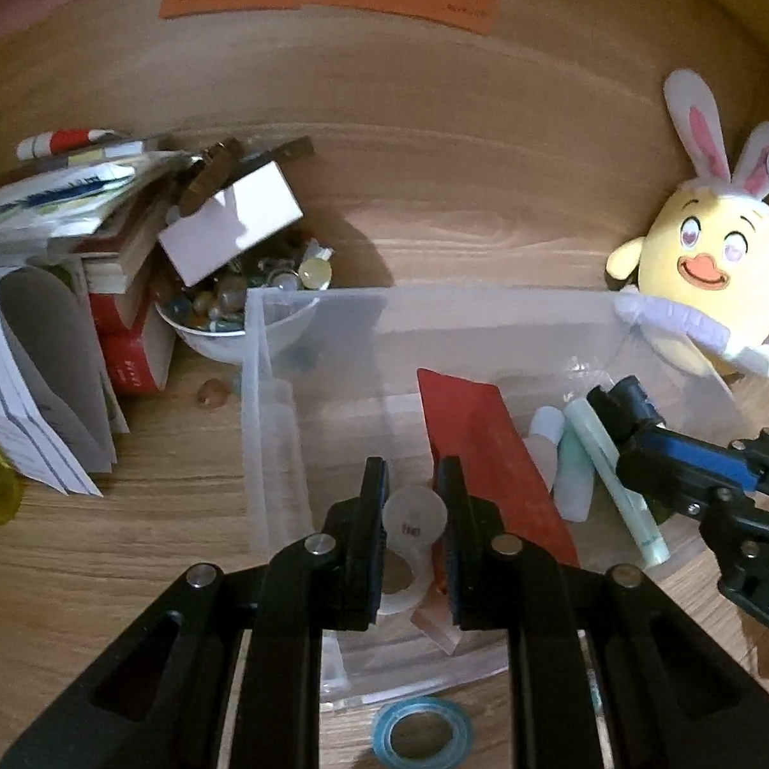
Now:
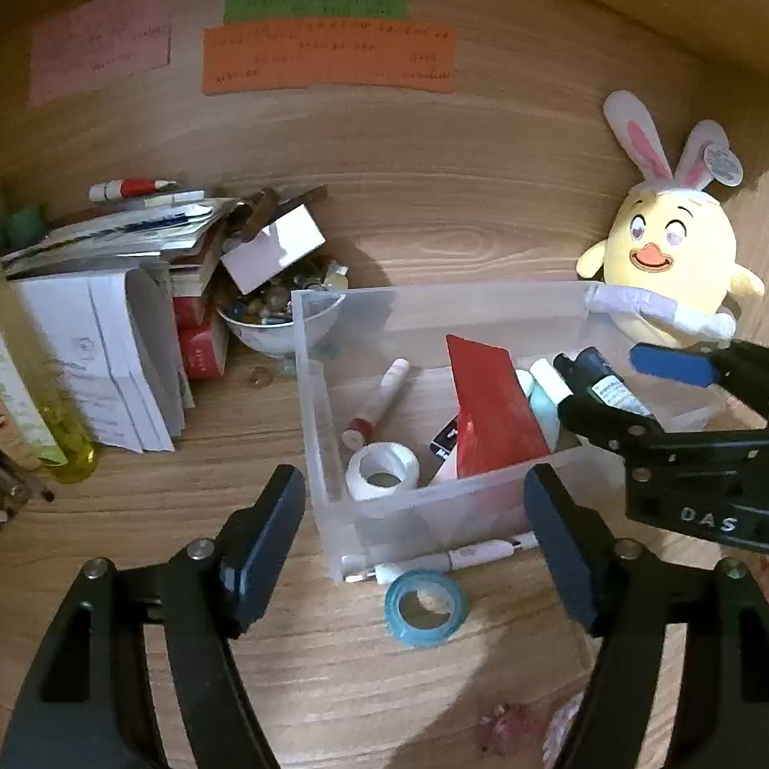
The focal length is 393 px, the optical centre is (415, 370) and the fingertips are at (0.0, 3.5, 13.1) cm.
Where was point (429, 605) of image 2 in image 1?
[427, 732]
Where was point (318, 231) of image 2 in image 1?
[292, 199]
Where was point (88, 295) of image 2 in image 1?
out of view
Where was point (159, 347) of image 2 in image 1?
[70, 363]
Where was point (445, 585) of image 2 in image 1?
[444, 709]
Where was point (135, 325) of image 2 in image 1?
[20, 349]
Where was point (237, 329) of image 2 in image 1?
[179, 332]
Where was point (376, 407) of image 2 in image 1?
[363, 445]
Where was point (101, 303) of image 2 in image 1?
out of view
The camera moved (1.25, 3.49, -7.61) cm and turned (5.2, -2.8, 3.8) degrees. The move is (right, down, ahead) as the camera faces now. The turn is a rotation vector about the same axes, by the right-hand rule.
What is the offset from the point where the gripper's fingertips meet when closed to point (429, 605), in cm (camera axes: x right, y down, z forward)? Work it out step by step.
In image 1: (427, 732)
Lens distortion: too large to triangulate
Depth ≈ 17.5 cm
Right of the camera ≈ 0.8 cm
Down from the camera ≈ 12.0 cm
Offset = (right, down, depth) - fingertips = (0.8, 12.0, 17.5) - (0.0, 3.5, 13.1) = (0.8, 8.5, 4.4) cm
Between the fingers? no
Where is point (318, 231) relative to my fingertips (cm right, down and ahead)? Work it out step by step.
In image 1: (292, 199)
Lens distortion: too large to triangulate
Depth ≈ 26.3 cm
Right of the camera ≈ -6.9 cm
Down from the camera ≈ -10.0 cm
Offset = (right, down, depth) - fingertips = (-6.9, -10.0, 26.3) - (0.0, 3.5, 13.1) = (-6.9, -13.5, 13.2) cm
Between the fingers? no
